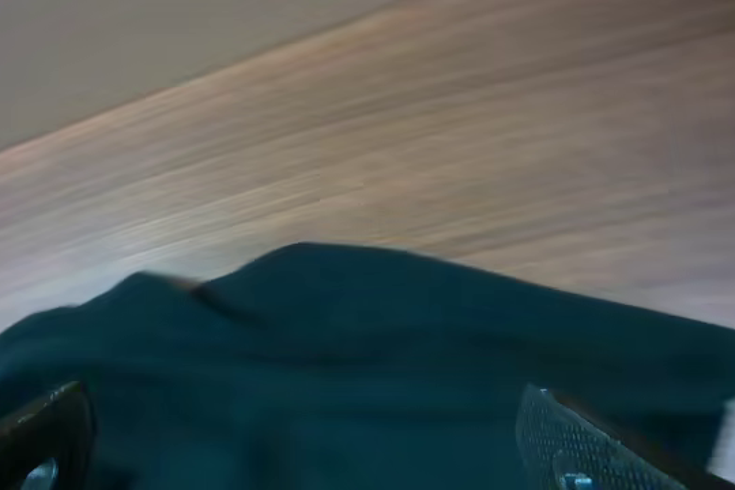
Query: How far ahead of the fingertips is the dark green garment at pixel 330,373, measured along the gripper's pointing direction, in m? Number only.
Result: 0.147
